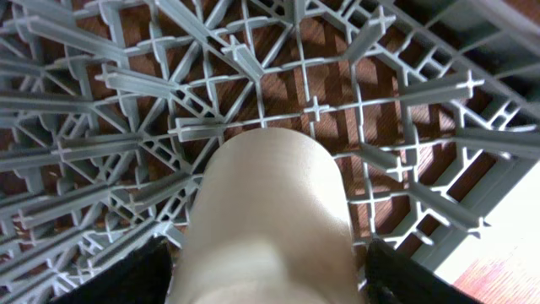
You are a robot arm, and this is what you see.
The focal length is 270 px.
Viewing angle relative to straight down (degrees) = 6
